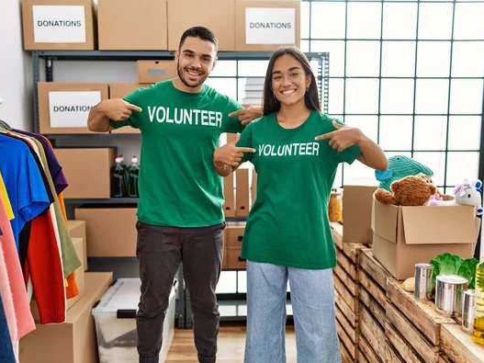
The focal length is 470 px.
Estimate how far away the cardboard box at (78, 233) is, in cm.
275.4
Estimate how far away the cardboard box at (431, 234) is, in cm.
166.8
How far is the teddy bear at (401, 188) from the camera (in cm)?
169.4
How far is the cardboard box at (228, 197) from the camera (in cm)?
289.3
